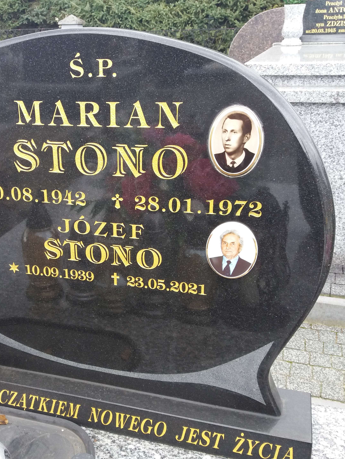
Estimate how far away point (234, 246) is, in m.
0.976
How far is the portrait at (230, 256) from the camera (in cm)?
98.4
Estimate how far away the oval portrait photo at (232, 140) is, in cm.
91.0
